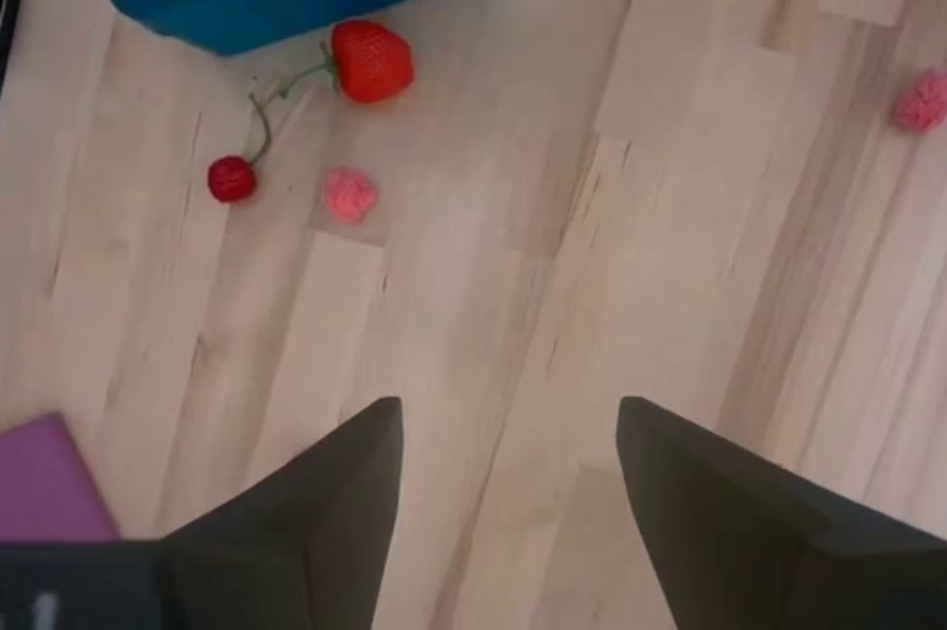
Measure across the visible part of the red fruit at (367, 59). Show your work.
True size ≈ 3.9 cm
Edges: (336, 68), (409, 49)
Size in pixels = √((409 - 336)² + (68 - 49)²) = 75 px
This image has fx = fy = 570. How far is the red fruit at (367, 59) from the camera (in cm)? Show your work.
Depth = focal length × true size / size in pixels = 570 × 3.9 / 75 = 29.6 cm
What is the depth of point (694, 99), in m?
0.303
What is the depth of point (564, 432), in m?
0.326
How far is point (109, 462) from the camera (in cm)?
34.5
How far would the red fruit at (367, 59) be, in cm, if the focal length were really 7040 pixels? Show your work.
Depth = focal length × true size / size in pixels = 7040 × 3.9 / 75 = 366.1 cm
